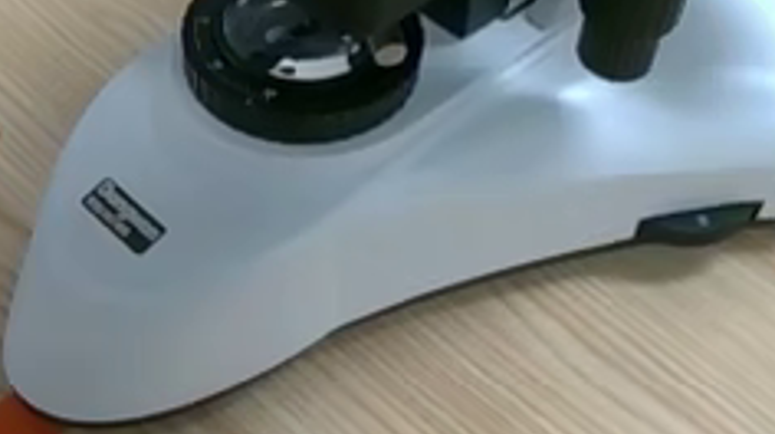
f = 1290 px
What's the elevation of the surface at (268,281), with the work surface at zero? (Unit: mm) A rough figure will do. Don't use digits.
Fifty-two millimetres
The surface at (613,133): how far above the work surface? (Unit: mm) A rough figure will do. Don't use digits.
Fifty-seven millimetres
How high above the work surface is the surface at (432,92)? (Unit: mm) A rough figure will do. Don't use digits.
Seventy-eight millimetres
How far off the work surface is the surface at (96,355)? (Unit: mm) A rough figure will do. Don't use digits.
Thirty-five millimetres
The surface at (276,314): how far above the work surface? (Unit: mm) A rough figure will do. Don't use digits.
Thirty-nine millimetres
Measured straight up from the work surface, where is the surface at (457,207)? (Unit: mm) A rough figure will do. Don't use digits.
Fifty-two millimetres
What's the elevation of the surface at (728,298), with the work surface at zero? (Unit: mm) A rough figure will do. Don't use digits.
Zero millimetres
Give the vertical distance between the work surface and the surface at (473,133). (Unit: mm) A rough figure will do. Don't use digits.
Sixty-six millimetres
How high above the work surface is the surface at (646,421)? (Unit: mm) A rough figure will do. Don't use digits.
Zero millimetres
